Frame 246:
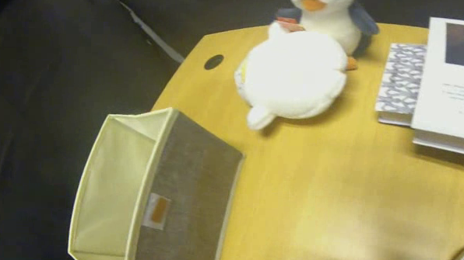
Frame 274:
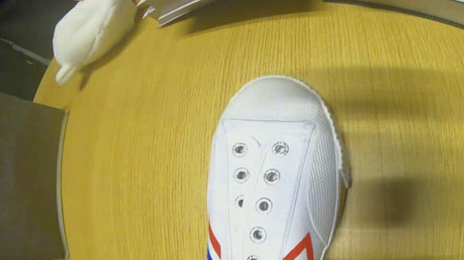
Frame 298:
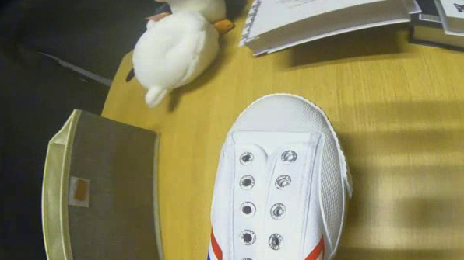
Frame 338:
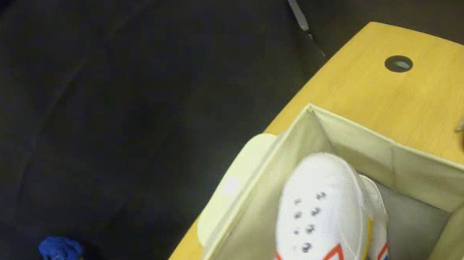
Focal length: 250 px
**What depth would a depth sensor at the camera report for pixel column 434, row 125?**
0.320 metres

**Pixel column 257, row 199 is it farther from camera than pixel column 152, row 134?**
no

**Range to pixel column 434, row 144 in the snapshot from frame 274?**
0.137 metres

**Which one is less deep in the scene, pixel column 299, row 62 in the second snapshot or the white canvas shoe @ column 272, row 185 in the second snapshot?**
the white canvas shoe @ column 272, row 185 in the second snapshot

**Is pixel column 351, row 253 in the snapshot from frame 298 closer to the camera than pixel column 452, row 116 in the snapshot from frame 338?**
yes

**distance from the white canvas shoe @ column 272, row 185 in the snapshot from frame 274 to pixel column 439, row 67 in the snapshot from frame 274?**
0.174 metres

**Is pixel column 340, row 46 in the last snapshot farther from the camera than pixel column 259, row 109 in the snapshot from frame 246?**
yes

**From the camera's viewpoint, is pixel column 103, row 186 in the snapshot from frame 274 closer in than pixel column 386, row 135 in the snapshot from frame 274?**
no

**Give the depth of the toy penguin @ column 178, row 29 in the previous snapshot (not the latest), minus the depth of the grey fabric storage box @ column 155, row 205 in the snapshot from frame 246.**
0.104 metres

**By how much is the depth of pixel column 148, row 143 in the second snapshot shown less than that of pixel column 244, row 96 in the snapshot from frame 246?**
0.162 metres

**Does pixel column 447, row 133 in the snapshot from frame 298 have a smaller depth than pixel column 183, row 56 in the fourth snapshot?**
yes

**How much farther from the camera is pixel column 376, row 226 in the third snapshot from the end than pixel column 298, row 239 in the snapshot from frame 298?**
0.030 metres

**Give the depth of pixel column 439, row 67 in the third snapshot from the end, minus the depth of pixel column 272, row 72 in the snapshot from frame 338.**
-0.804 metres

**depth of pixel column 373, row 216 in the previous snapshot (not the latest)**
0.198 metres

